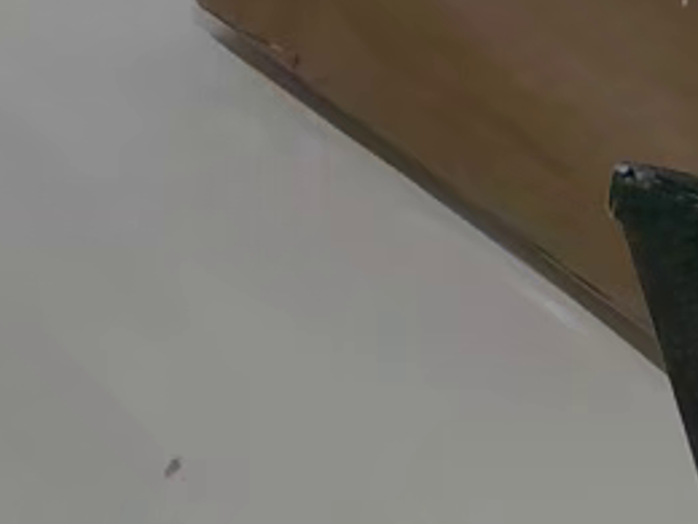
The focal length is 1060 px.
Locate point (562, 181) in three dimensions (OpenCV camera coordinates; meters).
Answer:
(0.057, -0.023, 0.302)

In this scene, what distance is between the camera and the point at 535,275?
31.1 cm

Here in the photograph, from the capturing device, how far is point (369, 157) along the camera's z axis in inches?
12.98

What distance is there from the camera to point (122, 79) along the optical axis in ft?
1.084

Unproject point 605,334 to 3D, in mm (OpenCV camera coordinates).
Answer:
(66, 18, 301)

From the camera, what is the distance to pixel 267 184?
1.028 feet

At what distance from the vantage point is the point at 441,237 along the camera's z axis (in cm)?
31.3

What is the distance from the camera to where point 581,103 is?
293 mm

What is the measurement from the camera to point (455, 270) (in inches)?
12.03

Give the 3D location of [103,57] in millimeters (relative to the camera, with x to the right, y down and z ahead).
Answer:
(-80, -67, 335)

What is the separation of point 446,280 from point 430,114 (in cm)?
5.1

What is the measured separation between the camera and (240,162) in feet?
1.041

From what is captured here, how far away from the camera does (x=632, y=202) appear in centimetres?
10.8
